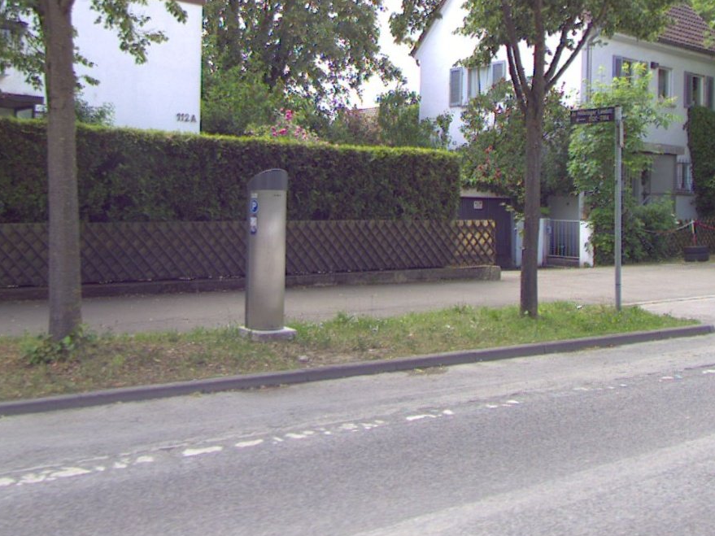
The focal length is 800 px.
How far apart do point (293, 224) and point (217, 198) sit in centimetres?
132

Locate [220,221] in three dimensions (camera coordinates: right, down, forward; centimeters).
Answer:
(-210, -68, 1209)

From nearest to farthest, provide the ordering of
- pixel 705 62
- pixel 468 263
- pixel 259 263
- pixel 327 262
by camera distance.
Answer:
1. pixel 259 263
2. pixel 327 262
3. pixel 468 263
4. pixel 705 62

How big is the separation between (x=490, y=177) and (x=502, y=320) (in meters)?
13.4

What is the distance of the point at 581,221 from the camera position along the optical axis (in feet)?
73.2

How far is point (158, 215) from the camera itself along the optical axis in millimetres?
11537

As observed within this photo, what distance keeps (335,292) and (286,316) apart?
217 cm

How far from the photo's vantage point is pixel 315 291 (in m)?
11.8

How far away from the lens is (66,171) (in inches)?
272

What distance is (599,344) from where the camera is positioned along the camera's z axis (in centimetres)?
896

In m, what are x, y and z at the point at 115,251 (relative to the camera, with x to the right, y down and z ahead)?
(-3.47, -0.22, 11.18)

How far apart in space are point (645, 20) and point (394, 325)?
6.12 meters

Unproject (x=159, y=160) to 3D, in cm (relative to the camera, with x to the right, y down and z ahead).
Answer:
(-290, -149, 1138)

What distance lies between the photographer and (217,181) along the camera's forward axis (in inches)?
471

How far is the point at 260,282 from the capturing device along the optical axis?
29.4 feet

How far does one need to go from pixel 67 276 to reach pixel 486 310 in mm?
5593

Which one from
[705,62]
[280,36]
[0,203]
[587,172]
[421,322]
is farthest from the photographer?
[705,62]

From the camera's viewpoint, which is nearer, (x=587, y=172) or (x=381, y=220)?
(x=381, y=220)

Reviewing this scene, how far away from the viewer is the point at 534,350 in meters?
8.55

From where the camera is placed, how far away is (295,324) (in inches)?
366

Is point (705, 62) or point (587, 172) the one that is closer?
point (587, 172)

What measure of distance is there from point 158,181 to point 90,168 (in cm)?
102

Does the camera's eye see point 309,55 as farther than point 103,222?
Yes
